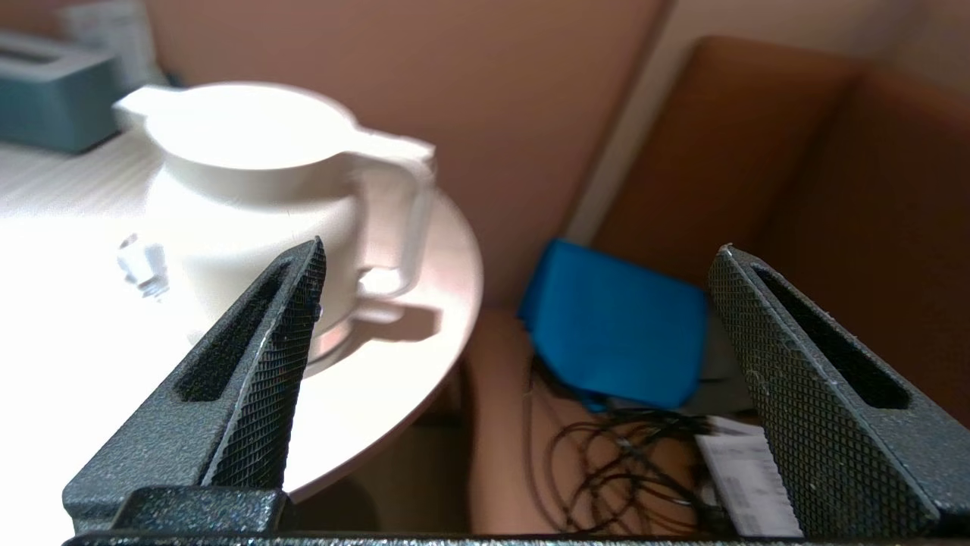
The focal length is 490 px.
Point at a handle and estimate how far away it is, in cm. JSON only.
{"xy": [382, 149], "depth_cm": 30.0}
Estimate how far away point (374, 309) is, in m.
0.45
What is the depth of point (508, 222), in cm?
89.4
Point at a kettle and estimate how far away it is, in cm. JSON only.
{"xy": [267, 149], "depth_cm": 27.2}
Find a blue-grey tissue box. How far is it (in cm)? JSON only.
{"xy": [58, 89], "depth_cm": 52.1}
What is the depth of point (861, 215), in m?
0.63
